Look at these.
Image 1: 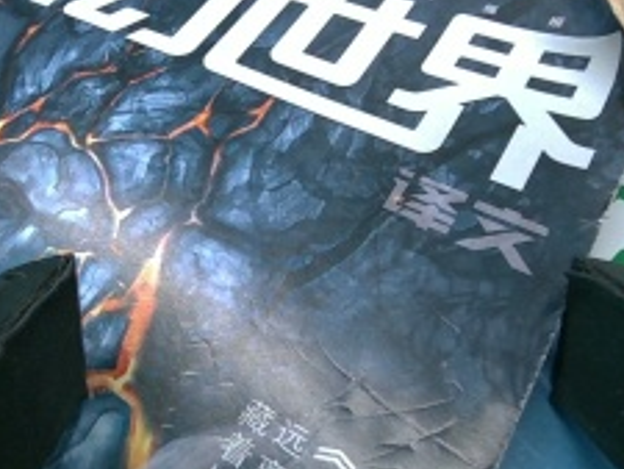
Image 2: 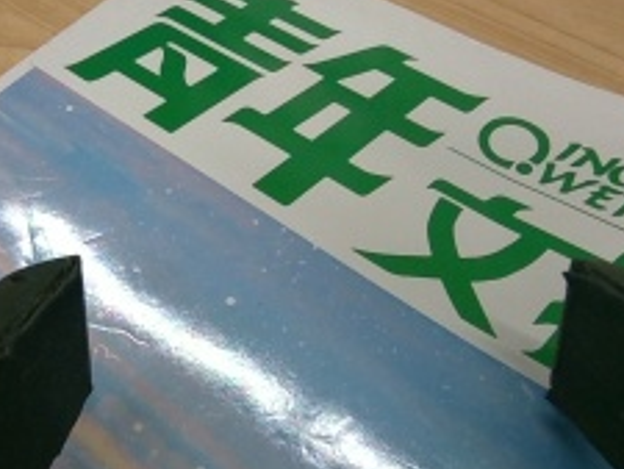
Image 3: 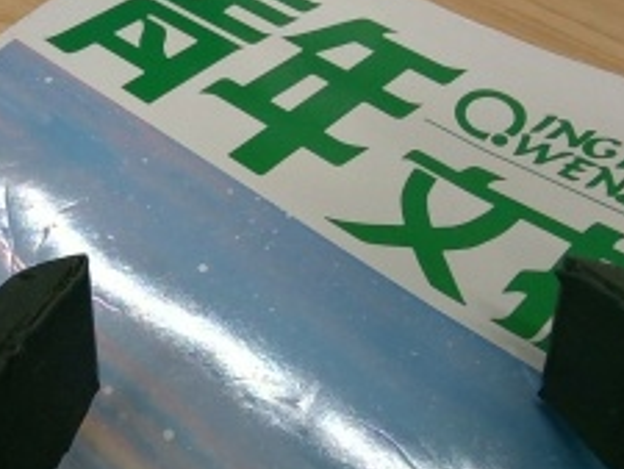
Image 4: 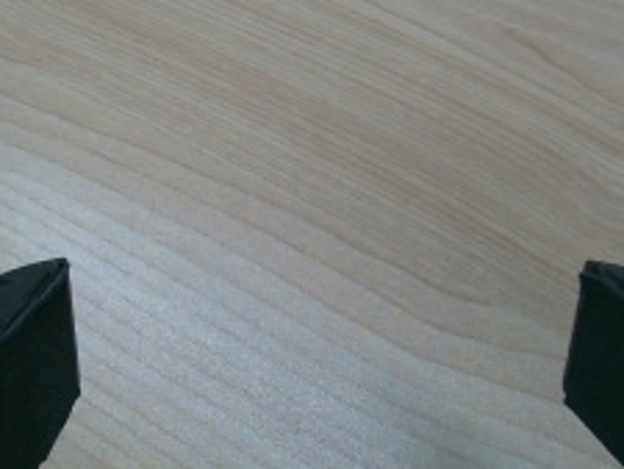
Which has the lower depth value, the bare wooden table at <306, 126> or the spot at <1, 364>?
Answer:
spot at <1, 364>
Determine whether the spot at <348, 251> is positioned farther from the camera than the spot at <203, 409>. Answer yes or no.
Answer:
yes
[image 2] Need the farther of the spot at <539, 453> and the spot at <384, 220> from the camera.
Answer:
spot at <384, 220>
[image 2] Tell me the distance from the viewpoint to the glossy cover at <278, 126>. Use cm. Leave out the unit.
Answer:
14.1
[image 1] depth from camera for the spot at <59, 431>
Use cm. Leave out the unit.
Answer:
7.9
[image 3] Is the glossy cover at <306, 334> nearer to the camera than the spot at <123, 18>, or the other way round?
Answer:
glossy cover at <306, 334>
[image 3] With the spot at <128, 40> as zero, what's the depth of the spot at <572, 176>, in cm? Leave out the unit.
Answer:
-2.0
